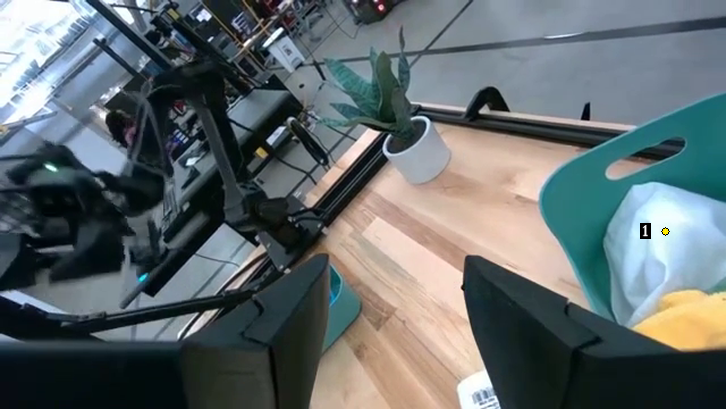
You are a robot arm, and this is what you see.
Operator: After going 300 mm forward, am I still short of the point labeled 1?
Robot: no
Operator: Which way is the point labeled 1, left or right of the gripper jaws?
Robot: right
